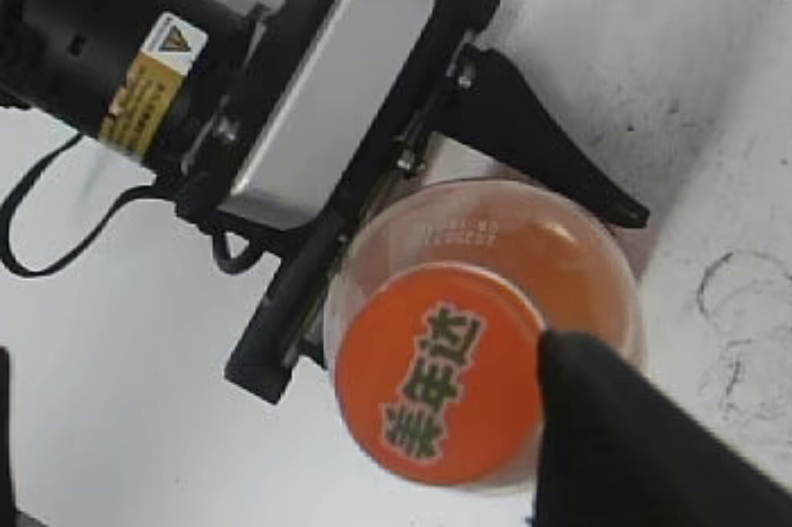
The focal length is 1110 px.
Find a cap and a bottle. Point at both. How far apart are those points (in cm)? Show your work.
Cap: pixel (440, 396), depth: about 14.8 cm
Bottle: pixel (444, 297), depth: about 15.0 cm
Difference in the image plane: about 1.3 cm
Depth difference = 15.0 - 14.8 = 0.2 cm
Straight-line distance = sqrt(difference in the image plane^2 + depth difference^2) = sqrt(1.3^2 + 0.2^2) = 1.3 cm
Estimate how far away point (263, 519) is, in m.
0.41
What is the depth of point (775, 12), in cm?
36.0
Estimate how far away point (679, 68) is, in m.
0.37
